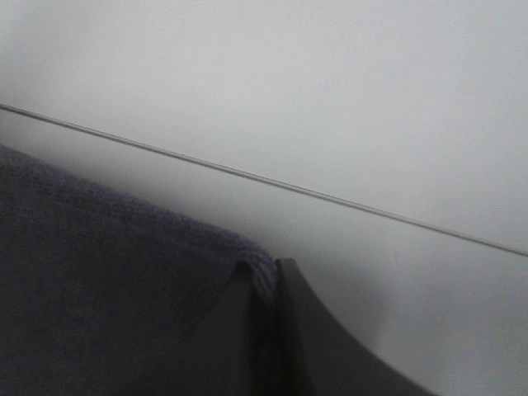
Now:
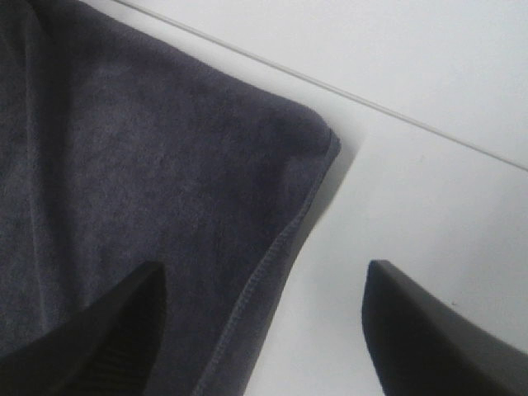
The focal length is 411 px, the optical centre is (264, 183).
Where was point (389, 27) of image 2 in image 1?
[331, 95]
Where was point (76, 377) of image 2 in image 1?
on the gripper
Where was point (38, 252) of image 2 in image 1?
out of view
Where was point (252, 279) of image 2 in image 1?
out of view
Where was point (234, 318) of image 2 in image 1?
out of view
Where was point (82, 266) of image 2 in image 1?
out of view
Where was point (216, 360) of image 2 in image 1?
out of view
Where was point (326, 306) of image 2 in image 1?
out of view
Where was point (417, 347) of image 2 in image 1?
on the gripper
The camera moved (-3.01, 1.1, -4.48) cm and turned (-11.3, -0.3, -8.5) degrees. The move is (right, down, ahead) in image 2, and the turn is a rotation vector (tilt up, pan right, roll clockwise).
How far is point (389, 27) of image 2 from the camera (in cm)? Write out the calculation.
Match in image 1: (331, 95)
Lens distortion: small
With the camera's turn undone = (331, 95) rotated by (11.3, 0.3, 8.5) degrees = (357, 18)
Parallax in x = 357 - 389 = -32 px
Pixels from centre = 357 - 264 = 93 px
Depth = (focal length * move right - pixels from centre * move ahead) / parallax = (411 * (-3.01) - 93 * (-4.48)) / (-32) = (-1237.11 - (-416.64)) / (-32) = -820.47 / (-32) = 25.6 cm
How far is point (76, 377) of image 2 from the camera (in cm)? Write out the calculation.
Match in image 1: it moves with the camera, so can't triangulate
Estimated depth: about 6.6 cm
